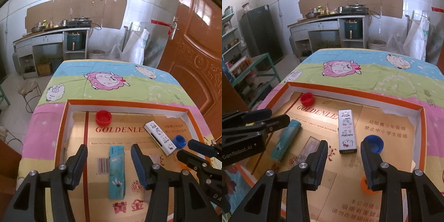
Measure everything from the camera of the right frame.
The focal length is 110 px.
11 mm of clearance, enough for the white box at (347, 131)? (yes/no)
no
